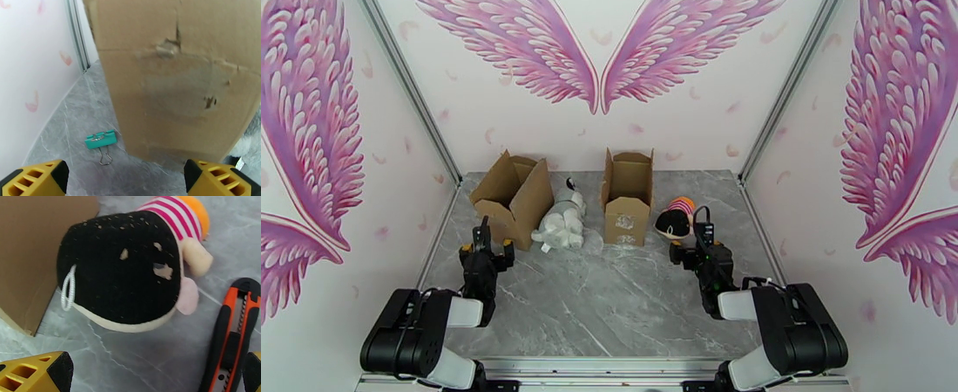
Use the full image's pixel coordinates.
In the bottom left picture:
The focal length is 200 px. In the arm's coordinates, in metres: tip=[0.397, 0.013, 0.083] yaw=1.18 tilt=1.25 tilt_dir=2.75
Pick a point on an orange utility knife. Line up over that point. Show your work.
Orange utility knife: at (232, 339)
Going straight down, the gripper lands at: (160, 388)
Gap right in the image ≈ 0.061 m
Gap up in the image ≈ 0.035 m
Image right, in the arm's axes = (cos(yaw), sin(yaw)) = (cos(1.18), sin(1.18)) = (0.381, 0.925)
Image up, in the arm's axes = (-sin(yaw), cos(yaw)) = (-0.925, 0.381)
Move = gap right * image right + gap up * image up = 0.061 * (0.381, 0.925) + 0.035 * (-0.925, 0.381) = (-0.009, 0.070) m
Target = tip + move = (0.397, 0.013) + (-0.009, 0.070) = (0.388, 0.083) m
Length of the move = sqrt((-0.009)^2 + 0.070^2) = 0.071 m
Already lined up (within 0.02 m)? 0.071 >= 0.02, so no
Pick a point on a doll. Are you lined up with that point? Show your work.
Doll: at (126, 267)
Going straight down, the gripper lands at: (160, 388)
Gap right in the image ≈ -0.018 m
Gap up in the image ≈ 0.052 m
Image right, in the arm's axes = (cos(yaw), sin(yaw)) = (cos(1.18), sin(1.18)) = (0.381, 0.925)
Image up, in the arm's axes = (-sin(yaw), cos(yaw)) = (-0.925, 0.381)
Move = gap right * image right + gap up * image up = -0.018 * (0.381, 0.925) + 0.052 * (-0.925, 0.381) = (-0.055, 0.003) m
Target = tip + move = (0.397, 0.013) + (-0.055, 0.003) = (0.342, 0.016) m
Length of the move = sqrt((-0.055)^2 + 0.003^2) = 0.055 m
Lined up (within 0.02 m)? 0.055 >= 0.02, so no
